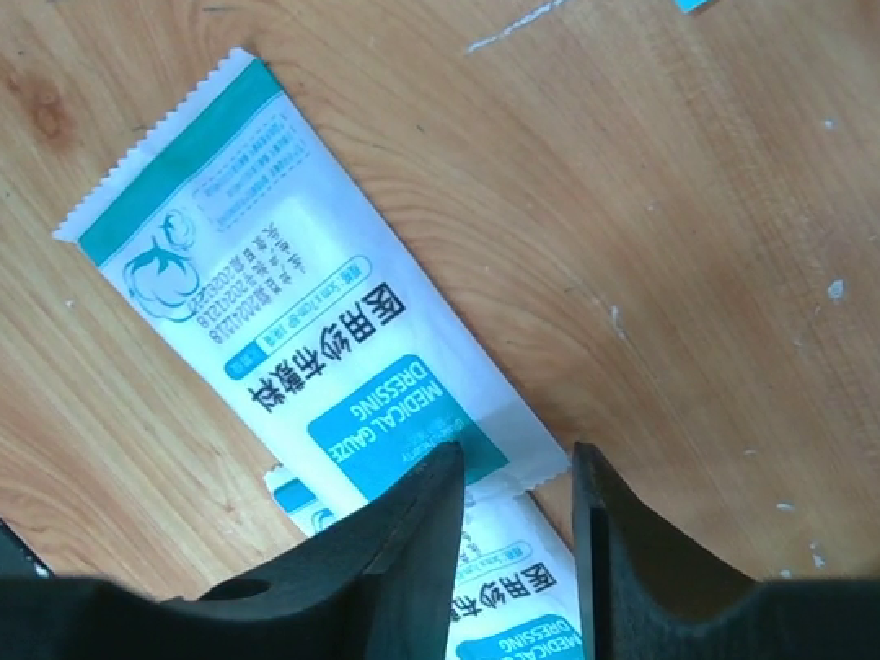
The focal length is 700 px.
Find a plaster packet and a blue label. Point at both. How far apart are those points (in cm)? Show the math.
Plaster packet: pixel (232, 230), depth ≈ 14.4 cm
Blue label: pixel (400, 418), depth ≈ 15.4 cm
Offset in the image plane ≈ 5.1 cm
Depth offset = 15.4 − 14.4 = 1.0 cm
Distance = √(offset in the image plane² + depth offset²) = √(5.1² + 1.0²) = 5.2 cm
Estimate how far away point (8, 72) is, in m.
0.143
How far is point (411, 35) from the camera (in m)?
0.121
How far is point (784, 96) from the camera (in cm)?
11.2
